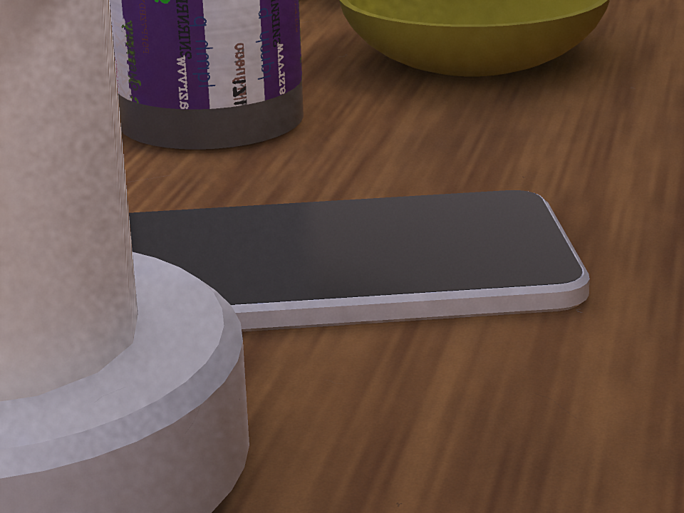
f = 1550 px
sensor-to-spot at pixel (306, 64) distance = 0.653 m
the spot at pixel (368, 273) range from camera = 0.435 m
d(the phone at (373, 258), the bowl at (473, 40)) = 0.175 m
